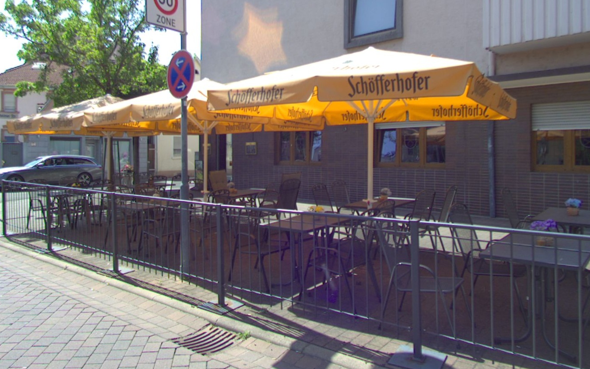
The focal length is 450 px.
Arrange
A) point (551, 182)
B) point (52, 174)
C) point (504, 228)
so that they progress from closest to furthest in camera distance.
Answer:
point (504, 228) < point (551, 182) < point (52, 174)

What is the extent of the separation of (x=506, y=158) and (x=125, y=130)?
7.84 metres

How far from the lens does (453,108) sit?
670cm

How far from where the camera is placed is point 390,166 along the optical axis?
465 inches

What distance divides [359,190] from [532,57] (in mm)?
5050

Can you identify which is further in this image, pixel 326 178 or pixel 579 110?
pixel 326 178

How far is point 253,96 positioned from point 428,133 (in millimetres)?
14017

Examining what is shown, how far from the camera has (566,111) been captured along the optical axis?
9104 millimetres

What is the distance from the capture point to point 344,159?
41.2ft

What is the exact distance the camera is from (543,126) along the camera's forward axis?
9.39 metres

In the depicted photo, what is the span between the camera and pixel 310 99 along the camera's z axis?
4.51m

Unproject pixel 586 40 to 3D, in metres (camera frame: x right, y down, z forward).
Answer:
(5.49, -2.67, 8.70)

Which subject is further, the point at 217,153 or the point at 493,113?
the point at 217,153

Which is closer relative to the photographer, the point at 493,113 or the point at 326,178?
the point at 493,113

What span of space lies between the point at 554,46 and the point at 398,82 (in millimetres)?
6792

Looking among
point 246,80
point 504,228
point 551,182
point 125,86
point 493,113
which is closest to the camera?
point 246,80

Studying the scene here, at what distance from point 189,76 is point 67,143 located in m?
26.0

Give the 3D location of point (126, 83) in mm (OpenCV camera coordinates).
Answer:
(-4472, -2593, 11356)

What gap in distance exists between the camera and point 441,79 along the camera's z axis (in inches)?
154

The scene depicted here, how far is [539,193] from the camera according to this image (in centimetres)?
943

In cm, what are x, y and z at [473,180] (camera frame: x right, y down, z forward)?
(396, -11, 1031)

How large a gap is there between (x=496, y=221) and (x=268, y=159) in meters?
7.29

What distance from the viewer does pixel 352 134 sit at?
1232 centimetres
